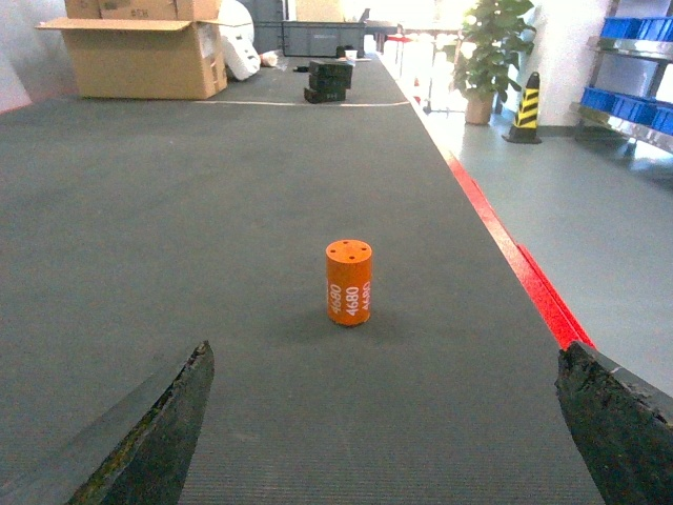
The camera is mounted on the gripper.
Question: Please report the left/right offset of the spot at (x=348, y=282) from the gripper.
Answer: left: 0.008 m

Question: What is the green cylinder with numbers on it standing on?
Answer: The cylinder is orange, and it's standing on a dark grey surface.

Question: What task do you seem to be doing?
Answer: Probably reaching to pick up the small orange cylinder.

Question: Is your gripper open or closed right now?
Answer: My gripper is open.

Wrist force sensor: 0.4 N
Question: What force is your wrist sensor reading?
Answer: 0.4 N

